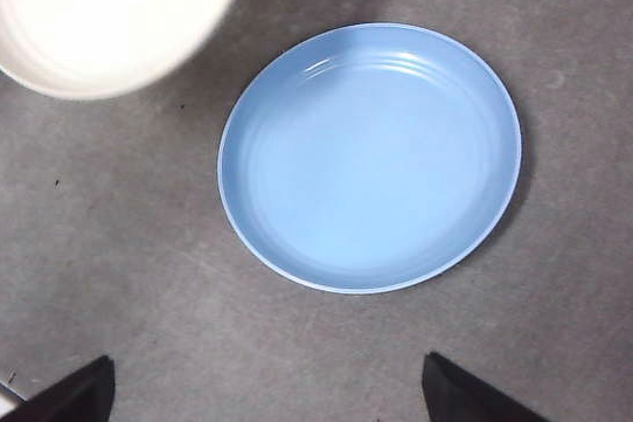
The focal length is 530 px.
Operator: Let's figure out how wide the blue plate @ 370,154 is. Tell me briefly.
Robot: Approximately 20 cm.
Operator: Distance of the white plate @ 90,19 relative to the blue plate @ 370,154? Answer in a sentence.
Robot: It's about 22 cm.
